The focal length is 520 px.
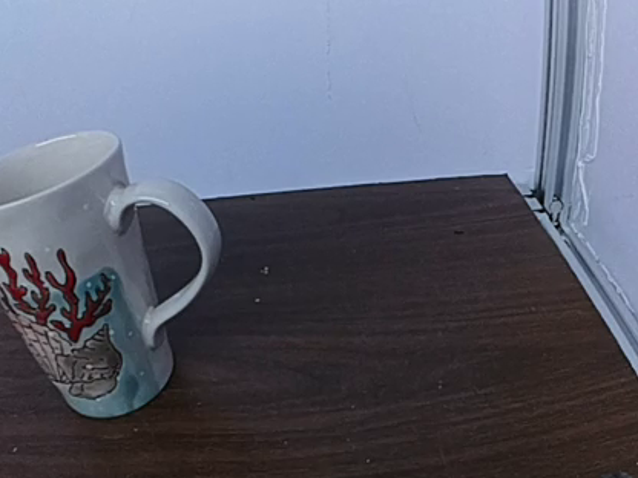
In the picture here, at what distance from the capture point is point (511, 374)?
0.267m

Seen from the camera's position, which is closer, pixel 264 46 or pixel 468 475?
pixel 468 475

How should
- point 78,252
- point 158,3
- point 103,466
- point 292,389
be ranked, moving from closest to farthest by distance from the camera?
point 78,252, point 103,466, point 292,389, point 158,3

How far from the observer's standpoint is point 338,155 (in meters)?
0.484

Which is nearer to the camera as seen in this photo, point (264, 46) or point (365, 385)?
point (365, 385)

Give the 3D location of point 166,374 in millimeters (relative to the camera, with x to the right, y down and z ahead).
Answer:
(-88, 77, 285)

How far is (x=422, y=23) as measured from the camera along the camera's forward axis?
0.420 metres

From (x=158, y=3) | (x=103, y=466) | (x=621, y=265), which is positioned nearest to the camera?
(x=103, y=466)

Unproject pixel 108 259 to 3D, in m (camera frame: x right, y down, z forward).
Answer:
(-0.097, 0.009, 0.228)

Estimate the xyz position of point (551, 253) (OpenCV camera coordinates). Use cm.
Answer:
(17.2, 1.1, 36.1)

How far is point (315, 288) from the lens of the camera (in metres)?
0.356

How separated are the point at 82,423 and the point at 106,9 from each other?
349 millimetres

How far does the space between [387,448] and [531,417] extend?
0.076 meters

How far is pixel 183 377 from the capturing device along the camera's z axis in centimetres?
29.3

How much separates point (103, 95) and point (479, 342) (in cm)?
39.5

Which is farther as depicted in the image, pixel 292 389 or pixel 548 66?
pixel 548 66

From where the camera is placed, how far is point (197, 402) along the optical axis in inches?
10.86

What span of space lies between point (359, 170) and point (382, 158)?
2.5cm

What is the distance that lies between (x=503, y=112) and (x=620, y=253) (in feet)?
0.561

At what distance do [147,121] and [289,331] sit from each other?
0.267 metres

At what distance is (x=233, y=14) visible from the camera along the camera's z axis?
16.53 inches

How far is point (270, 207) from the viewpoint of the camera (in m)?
0.469

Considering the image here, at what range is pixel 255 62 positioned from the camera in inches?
17.37
